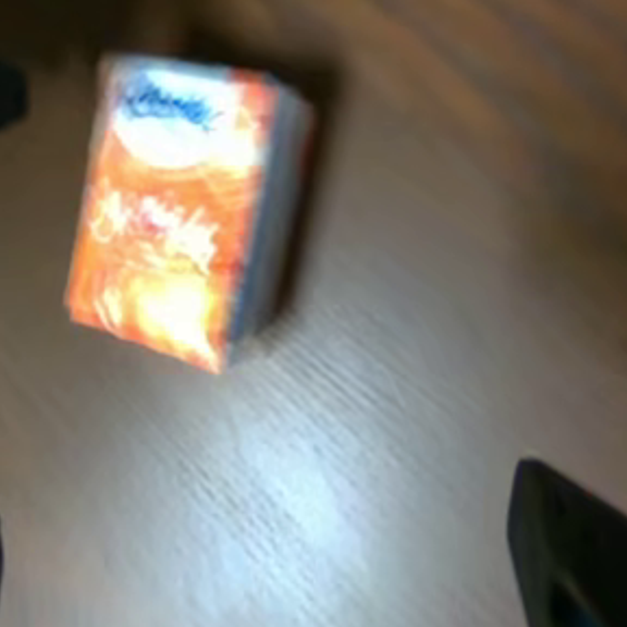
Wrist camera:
The true width of the small orange packet near column 203, row 127 is 5.5 centimetres.
The distance between the lens and the small orange packet near column 203, row 127 is 17.0 centimetres.
